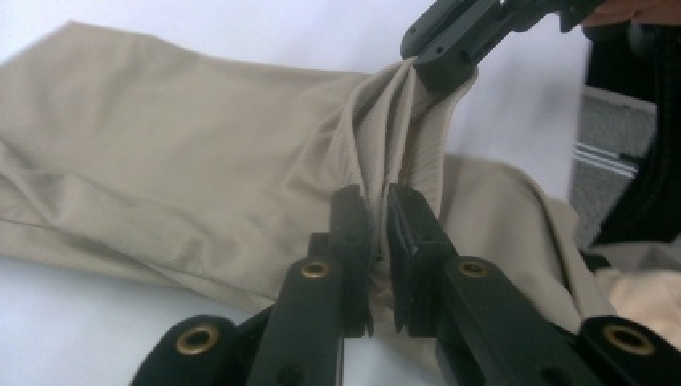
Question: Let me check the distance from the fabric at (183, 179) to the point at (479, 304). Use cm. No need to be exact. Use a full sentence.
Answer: Going straight from the fabric at (183, 179) to the point at (479, 304) covers 17 centimeters.

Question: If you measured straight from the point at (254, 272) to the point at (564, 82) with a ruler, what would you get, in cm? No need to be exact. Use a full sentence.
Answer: The Euclidean distance from the point at (254, 272) to the point at (564, 82) measures 27 centimeters.

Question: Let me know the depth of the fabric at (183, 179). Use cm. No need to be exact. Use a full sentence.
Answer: Measured from the camera, the fabric at (183, 179) is 19 centimeters away.

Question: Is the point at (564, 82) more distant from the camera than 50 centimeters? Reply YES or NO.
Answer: NO

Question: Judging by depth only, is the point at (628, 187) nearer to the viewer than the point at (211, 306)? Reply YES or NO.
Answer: NO

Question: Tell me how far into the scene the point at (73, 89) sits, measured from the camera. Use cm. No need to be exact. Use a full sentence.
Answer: The range from the camera to the point at (73, 89) is 23 centimeters.

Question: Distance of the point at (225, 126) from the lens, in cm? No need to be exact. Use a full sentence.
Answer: From the viewpoint of this photo, the point at (225, 126) is 21 centimeters away.

